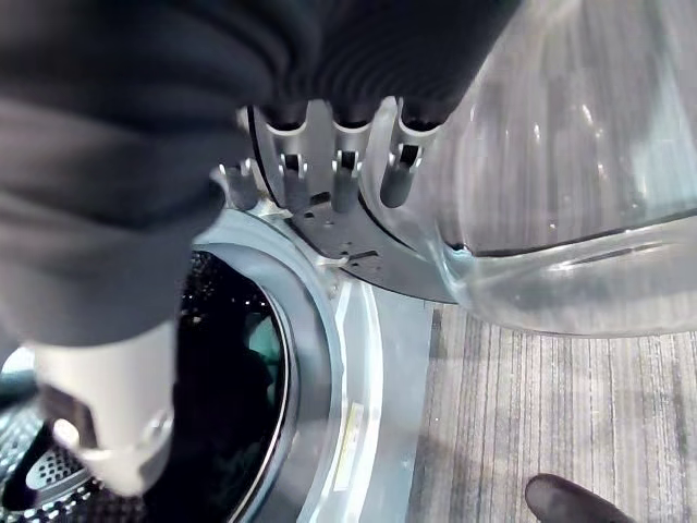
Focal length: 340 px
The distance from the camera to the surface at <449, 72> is 77 millimeters.
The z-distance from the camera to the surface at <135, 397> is 78 millimeters.
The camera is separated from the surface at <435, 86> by 80 millimeters.
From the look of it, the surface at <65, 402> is 73 millimeters from the camera.
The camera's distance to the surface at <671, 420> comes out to 517 millimeters.
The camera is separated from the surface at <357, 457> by 427 millimeters.
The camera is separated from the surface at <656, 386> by 540 millimeters.
